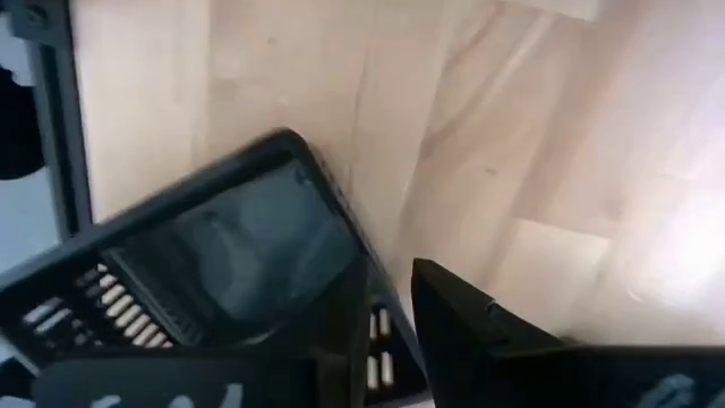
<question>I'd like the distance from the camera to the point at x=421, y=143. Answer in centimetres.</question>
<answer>15.9</answer>
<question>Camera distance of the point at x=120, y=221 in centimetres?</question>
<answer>15.9</answer>
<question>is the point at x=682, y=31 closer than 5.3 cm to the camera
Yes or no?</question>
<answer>No.</answer>
